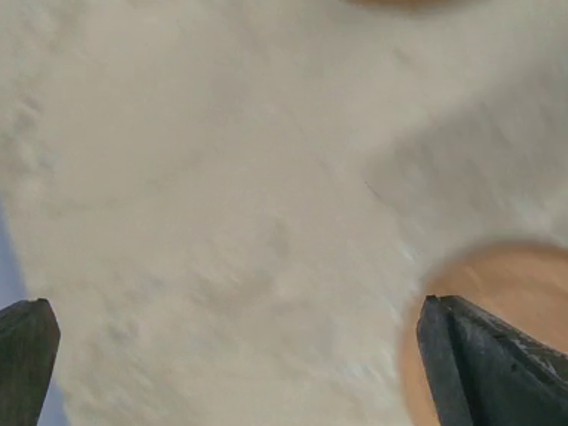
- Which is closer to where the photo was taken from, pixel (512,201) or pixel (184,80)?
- pixel (512,201)
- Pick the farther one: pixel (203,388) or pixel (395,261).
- pixel (203,388)
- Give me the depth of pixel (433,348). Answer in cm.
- around 14.9 centimetres
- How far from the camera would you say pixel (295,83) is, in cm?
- around 25.0 centimetres
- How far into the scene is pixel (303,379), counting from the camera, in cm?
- around 26.7 centimetres
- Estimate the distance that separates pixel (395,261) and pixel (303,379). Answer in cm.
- around 6.9 centimetres
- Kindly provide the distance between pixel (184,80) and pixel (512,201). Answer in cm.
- around 15.3 centimetres
